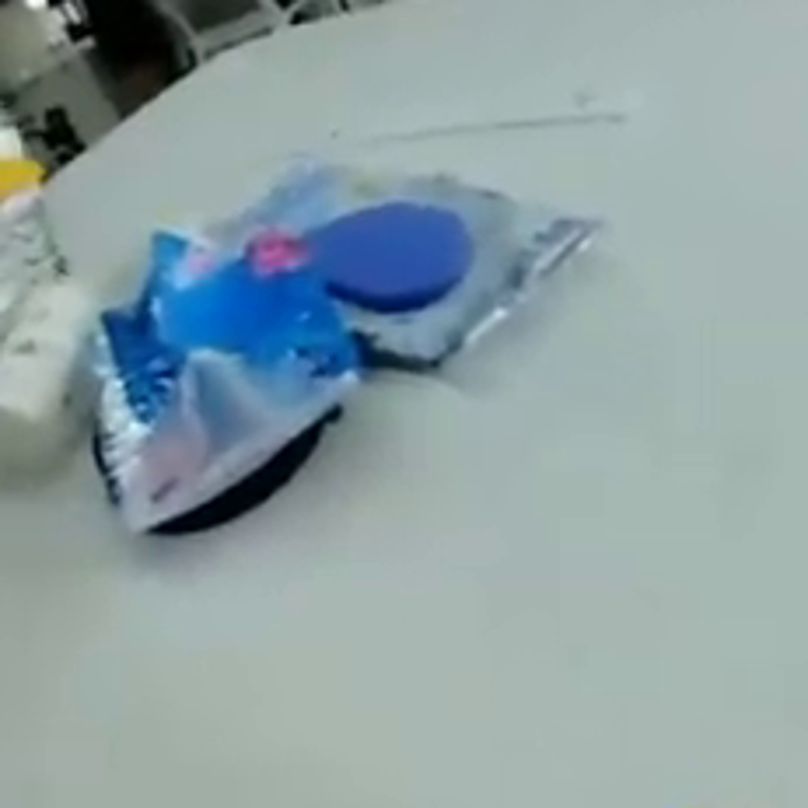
Seen from the camera, does reaching the blue packet at x=229, y=358 from its left put the hand between the blue disc and the blue packet at x=229, y=358? no
Once the image is turned upside down by a half-turn rotation, is the blue packet at x=229, y=358 on the left or right of the blue disc? right
